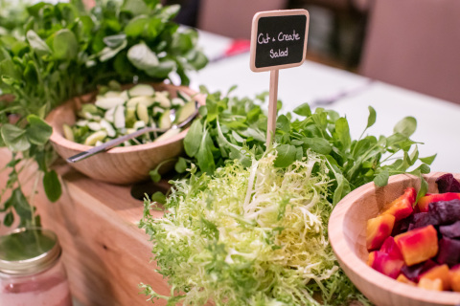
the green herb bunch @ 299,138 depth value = 38.1 inches
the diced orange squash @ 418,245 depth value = 31.7 inches
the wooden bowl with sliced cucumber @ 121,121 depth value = 43.8 inches
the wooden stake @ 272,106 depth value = 36.5 inches
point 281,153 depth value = 36.0 inches
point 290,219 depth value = 34.3 inches
